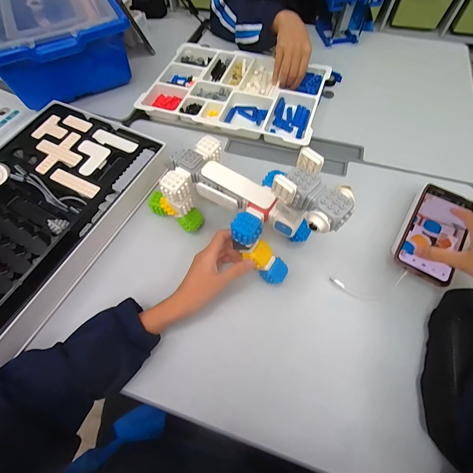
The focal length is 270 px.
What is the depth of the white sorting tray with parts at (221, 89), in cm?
62.5
